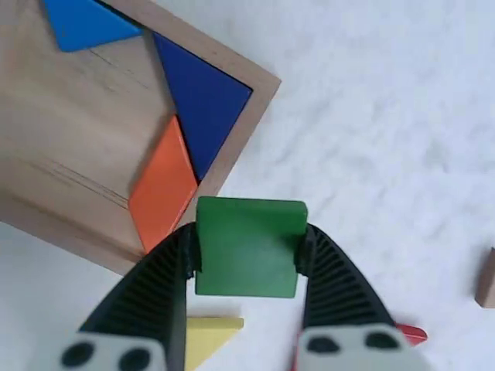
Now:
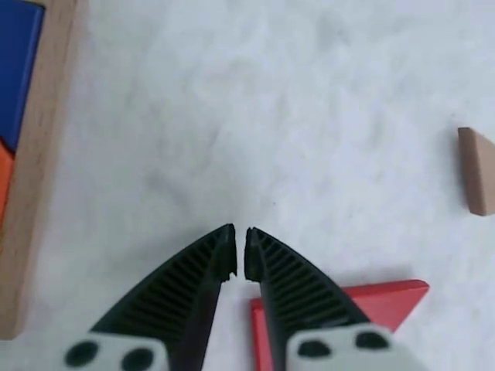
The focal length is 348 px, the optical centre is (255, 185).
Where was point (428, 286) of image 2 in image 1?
[426, 337]
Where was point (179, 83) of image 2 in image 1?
[318, 160]
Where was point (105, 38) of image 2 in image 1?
[280, 115]
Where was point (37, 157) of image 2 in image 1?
[214, 186]
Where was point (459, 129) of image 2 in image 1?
[491, 248]
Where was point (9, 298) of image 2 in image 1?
hidden
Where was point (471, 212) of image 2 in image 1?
[476, 301]
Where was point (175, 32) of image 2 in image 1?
[329, 125]
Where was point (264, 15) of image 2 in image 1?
[395, 131]
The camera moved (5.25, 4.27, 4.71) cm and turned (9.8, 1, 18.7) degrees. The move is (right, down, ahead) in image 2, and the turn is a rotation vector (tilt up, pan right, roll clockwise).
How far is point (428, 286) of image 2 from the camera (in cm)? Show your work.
Same point in image 1: (426, 337)
Lens distortion: small
With the camera's turn undone = (426, 337) rotated by (-9.8, -1, -18.7) degrees = (484, 342)
Shift in x = 484 − 428 = 56 px
Pixels from centre = 484 − 255 = 229 px
Depth = (focal length × move right − pixels from centre × move ahead) ÷ shift = (348 × 5.25 − 229 × 4.71) ÷ 56 = (1827 − 1078.59) ÷ 56 = 748.41 ÷ 56 = 13.4 cm
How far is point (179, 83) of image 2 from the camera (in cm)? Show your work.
Same point in image 1: (318, 160)
Lens distortion: small
With the camera's turn undone = (318, 160) rotated by (-9.8, -1, -18.7) degrees = (310, 201)
Shift in x = 310 − 179 = 131 px
Pixels from centre = 310 − 255 = 55 px
Depth = (focal length × move right − pixels from centre × move ahead) ÷ shift = (348 × 5.25 − 55 × 4.71) ÷ 131 = (1827 − 259.05) ÷ 131 = 1567.95 ÷ 131 = 12.0 cm
